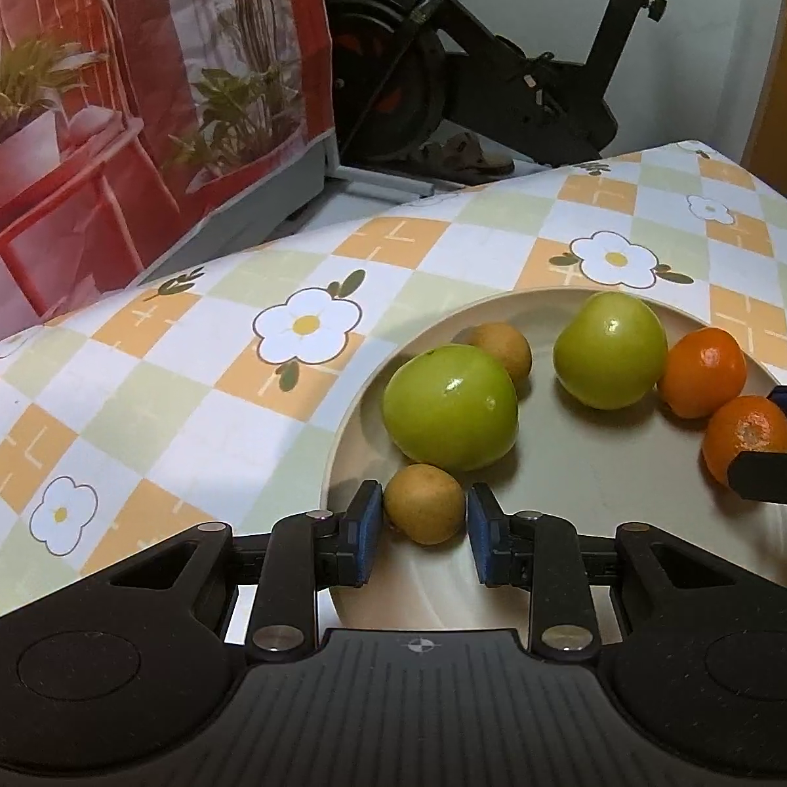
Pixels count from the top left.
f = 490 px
Is the small brown-yellow fruit at (x=423, y=498) the wrong answer to 'which is more to the left in this image, the small brown-yellow fruit at (x=423, y=498) or the mandarin at (x=751, y=421)?'
a: no
b: yes
Answer: a
Cutting the photo along a vertical line between the mandarin at (x=751, y=421) and the small brown-yellow fruit at (x=423, y=498), which half, left or right, would the small brown-yellow fruit at (x=423, y=498) end up in?
a: left
b: right
Answer: a
